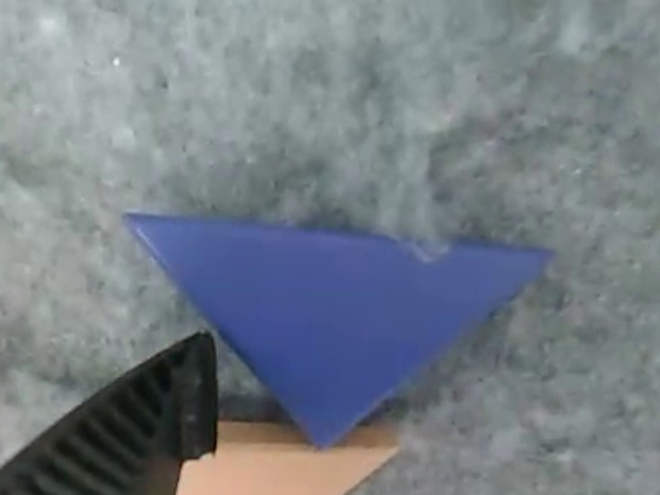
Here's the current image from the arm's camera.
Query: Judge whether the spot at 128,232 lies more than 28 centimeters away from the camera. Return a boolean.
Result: False
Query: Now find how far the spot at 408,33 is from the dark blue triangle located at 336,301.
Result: 4.3 centimeters
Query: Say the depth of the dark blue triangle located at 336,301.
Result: 11.9 centimeters
